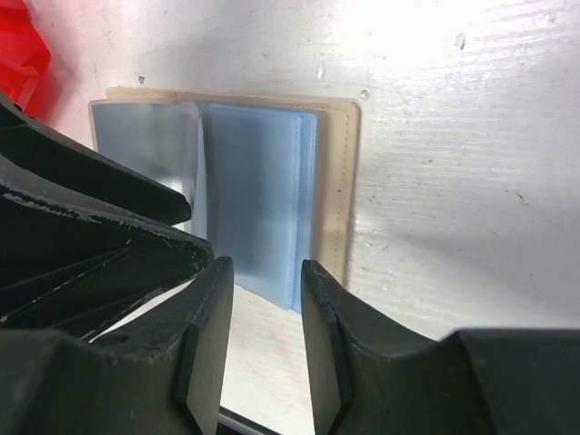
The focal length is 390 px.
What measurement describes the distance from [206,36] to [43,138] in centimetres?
8.9

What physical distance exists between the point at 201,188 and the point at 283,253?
0.183 ft

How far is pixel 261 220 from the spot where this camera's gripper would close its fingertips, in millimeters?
47

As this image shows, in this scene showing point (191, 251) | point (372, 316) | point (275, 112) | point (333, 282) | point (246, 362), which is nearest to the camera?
point (372, 316)

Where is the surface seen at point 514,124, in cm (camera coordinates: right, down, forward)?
(7.6, -3.2, 13.6)

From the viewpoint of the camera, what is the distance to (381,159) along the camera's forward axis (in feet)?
0.534

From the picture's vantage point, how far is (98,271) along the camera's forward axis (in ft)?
0.434

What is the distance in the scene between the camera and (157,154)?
0.197 meters

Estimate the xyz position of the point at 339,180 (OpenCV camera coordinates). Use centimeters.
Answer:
(2.2, -1.6, 17.5)

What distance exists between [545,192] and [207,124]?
0.482 feet

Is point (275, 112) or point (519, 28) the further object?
point (275, 112)

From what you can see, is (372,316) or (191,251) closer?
(372,316)

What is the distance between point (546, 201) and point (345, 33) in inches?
3.76

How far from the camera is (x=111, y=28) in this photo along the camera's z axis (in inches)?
8.61

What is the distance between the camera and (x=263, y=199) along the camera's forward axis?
19.0cm

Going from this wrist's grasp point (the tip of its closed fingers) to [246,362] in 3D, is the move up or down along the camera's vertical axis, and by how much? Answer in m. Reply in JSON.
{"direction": "down", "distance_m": 0.074}

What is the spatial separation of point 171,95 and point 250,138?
2.36 inches

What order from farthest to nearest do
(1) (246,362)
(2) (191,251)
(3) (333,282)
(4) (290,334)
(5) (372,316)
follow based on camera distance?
(1) (246,362), (4) (290,334), (2) (191,251), (3) (333,282), (5) (372,316)

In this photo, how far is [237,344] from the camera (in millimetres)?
247

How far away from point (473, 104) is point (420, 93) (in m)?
0.019

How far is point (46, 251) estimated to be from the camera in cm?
12.0

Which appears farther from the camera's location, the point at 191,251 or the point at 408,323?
the point at 408,323

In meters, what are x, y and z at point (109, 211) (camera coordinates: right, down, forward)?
(-0.060, -0.002, 0.127)

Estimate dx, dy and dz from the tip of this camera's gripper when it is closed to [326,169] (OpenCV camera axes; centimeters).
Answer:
(2.6, -3.9, 2.8)

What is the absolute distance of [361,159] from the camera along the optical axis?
16.7 centimetres

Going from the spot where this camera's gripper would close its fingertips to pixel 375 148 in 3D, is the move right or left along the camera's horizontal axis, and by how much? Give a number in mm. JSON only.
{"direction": "right", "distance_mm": 44}

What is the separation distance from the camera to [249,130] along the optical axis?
0.184 metres
